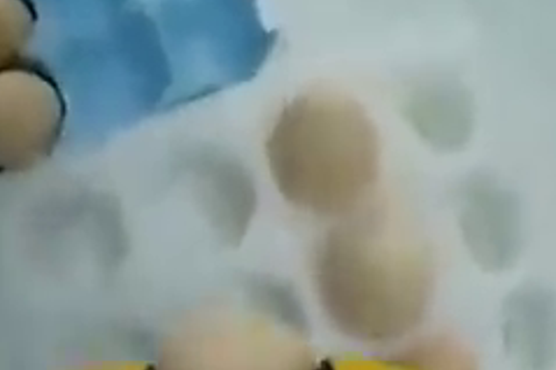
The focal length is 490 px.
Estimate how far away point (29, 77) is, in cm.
18.4
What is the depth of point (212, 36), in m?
0.207
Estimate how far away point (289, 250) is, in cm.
17.2
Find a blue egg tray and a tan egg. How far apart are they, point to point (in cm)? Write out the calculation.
Blue egg tray: at (152, 26), depth ≈ 20.1 cm
Tan egg: at (322, 143), depth ≈ 16.9 cm
Difference across the image ≈ 8.1 cm
Depth difference = 20.1 - 16.9 = 3.2 cm
Distance = √(difference across the image² + depth difference²) = √(8.1² + 3.2²) = 8.7 cm
